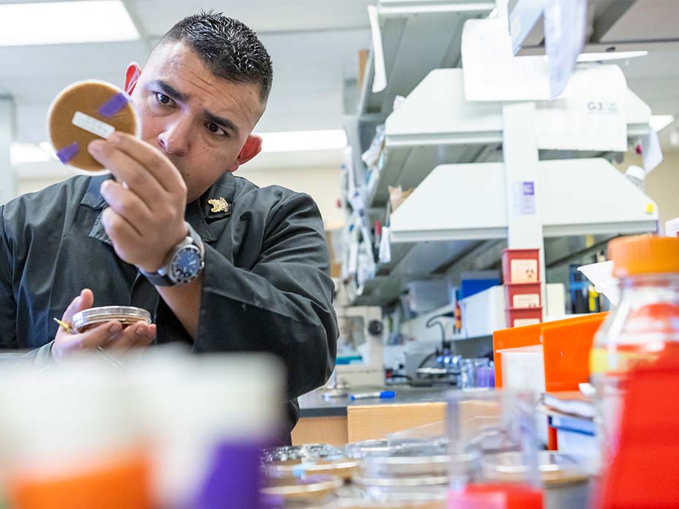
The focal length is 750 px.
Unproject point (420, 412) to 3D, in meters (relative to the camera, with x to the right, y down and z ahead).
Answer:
(0.29, 0.57, 2.70)

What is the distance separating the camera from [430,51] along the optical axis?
325cm

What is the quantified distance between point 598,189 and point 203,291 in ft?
6.68

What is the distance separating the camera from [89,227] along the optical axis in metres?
1.53

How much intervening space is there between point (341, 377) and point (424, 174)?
5.25ft

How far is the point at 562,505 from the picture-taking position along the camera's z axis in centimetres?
62

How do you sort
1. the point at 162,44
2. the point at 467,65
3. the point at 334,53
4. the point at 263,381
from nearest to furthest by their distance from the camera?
the point at 263,381 → the point at 162,44 → the point at 467,65 → the point at 334,53

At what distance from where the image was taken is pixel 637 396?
0.53 meters

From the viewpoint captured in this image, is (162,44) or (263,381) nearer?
(263,381)

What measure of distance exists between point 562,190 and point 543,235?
0.18 meters

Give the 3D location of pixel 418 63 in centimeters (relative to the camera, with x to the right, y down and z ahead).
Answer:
(35, -84, 333)

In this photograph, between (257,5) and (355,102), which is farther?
(355,102)

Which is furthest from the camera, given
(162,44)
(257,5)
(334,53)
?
(334,53)

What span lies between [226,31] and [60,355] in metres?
0.78

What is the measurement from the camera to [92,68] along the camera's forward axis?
18.1 feet

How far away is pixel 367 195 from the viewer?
3852 mm

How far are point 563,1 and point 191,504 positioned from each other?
0.81 metres

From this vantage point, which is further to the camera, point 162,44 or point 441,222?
point 441,222

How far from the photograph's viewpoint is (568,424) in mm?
841

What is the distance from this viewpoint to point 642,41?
113 cm

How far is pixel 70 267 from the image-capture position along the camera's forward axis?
1.49 m

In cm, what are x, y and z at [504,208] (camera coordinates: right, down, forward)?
(59, -17, 274)

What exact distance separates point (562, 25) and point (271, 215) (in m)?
0.80
